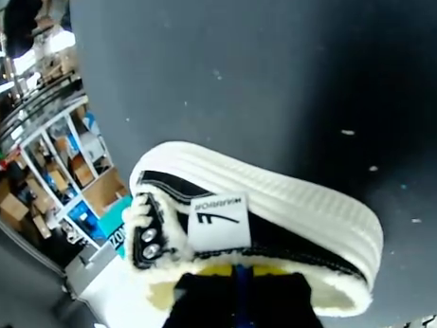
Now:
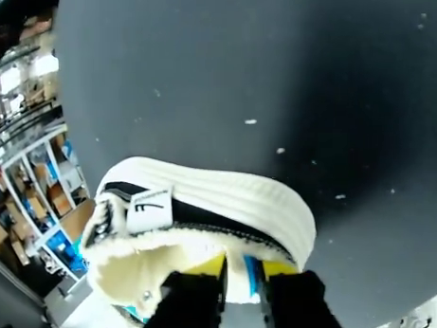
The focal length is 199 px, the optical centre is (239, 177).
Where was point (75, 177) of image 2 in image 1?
[97, 147]
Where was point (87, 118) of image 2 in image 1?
[115, 98]
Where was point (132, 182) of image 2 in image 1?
[182, 177]
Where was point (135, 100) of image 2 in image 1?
[182, 84]
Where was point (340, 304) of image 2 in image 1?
[376, 303]
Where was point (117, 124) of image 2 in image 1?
[155, 108]
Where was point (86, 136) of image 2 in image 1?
[114, 115]
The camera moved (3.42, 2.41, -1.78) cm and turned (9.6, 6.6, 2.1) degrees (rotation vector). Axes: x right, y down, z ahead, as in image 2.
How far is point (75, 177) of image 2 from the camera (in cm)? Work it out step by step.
Same point in image 1: (97, 147)
Lens distortion: too large to triangulate
Depth by eye ≈ 180.5 cm
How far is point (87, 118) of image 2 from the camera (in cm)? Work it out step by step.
Same point in image 1: (115, 98)
Lens distortion: too large to triangulate
Depth by eye ≈ 22.6 cm
